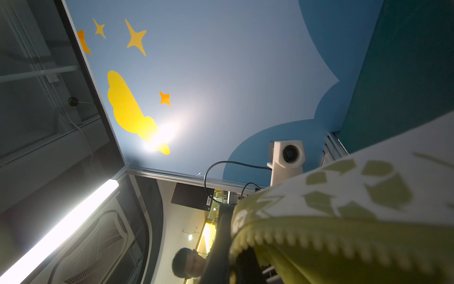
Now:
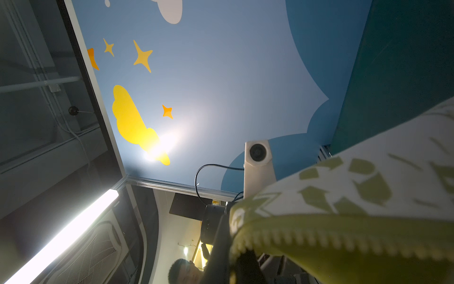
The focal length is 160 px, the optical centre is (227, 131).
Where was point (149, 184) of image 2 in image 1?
[150, 174]
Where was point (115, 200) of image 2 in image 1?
[116, 190]
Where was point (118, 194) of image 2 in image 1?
[118, 184]
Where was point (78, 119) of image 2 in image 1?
[78, 110]
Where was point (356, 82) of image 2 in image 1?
[374, 58]
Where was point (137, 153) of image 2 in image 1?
[136, 143]
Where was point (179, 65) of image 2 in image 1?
[175, 46]
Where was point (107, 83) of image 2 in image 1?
[101, 69]
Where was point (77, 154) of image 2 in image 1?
[79, 145]
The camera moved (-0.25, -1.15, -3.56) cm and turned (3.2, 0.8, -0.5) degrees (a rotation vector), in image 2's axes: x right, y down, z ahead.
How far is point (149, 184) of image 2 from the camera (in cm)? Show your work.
Same point in image 1: (150, 174)
Lens distortion: small
Corrected for the turn = (150, 174) rotated by (-3.2, -0.8, 0.5) degrees = (145, 183)
Shift in x = 145 - 149 = -4 px, too small to triangulate
Depth: about 85.5 cm
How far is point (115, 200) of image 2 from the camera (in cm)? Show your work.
Same point in image 1: (116, 190)
Lens distortion: small
Corrected for the turn = (116, 190) rotated by (-3.2, -0.8, 0.5) degrees = (110, 200)
Shift in x = 110 - 115 = -5 px, too small to triangulate
Depth: about 76.1 cm
